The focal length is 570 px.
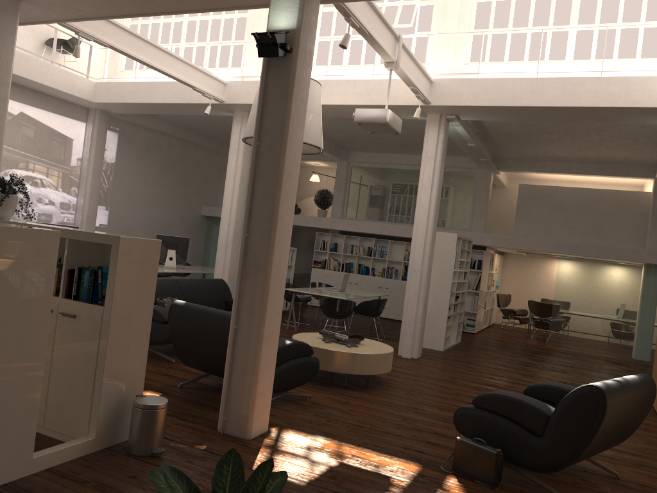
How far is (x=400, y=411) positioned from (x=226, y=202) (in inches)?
300

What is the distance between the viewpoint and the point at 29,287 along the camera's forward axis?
167 inches

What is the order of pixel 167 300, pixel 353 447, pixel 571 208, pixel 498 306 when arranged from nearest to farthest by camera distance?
pixel 353 447
pixel 167 300
pixel 571 208
pixel 498 306

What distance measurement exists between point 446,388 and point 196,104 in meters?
8.67

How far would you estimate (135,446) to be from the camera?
5.04 metres

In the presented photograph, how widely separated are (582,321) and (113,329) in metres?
13.9

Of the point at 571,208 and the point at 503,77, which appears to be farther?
the point at 571,208

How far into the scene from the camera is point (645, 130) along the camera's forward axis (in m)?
12.1

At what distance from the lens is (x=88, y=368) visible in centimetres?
508

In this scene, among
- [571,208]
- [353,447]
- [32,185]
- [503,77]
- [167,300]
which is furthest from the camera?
[571,208]

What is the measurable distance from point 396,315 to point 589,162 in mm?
7182

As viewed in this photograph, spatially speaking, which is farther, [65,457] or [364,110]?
[364,110]

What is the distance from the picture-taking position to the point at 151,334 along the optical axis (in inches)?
341

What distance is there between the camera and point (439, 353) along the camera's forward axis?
1262 centimetres

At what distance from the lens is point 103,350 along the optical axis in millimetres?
5024

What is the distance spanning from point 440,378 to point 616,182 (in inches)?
494

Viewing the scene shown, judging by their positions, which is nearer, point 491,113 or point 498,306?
point 491,113

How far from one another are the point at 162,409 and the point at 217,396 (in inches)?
83.7

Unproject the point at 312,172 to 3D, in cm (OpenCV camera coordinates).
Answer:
(-70, -313, 2426)

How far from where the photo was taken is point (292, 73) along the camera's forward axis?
5775mm

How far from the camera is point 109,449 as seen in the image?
16.7 ft

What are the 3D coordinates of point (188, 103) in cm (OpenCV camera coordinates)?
(-327, -334, 1333)

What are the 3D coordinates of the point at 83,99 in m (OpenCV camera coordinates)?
(-6.22, -3.72, 14.46)
